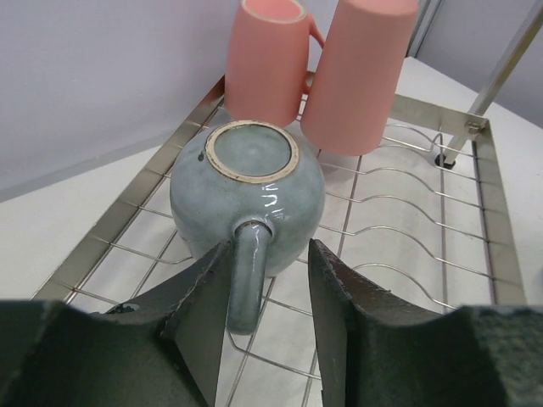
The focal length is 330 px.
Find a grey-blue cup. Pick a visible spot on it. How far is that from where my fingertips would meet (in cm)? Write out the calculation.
Where the fingertips would meet: pixel (272, 247), depth ≈ 14.9 cm
Grey-blue cup: pixel (248, 184), depth ≈ 17.0 cm
Forward = object depth - fingertip depth = 17.0 - 14.9 = 2.1 cm
Right of the fingertips ≈ -1.2 cm
Down from the fingertips ≈ -2.9 cm
Distance = sqrt(forward^2 + right^2 + down^2) = sqrt(2.1^2 + (-1.2)^2 + (-2.9)^2) = 3.8 cm
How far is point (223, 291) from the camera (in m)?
0.12
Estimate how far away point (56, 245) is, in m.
0.28
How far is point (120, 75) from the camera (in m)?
0.33
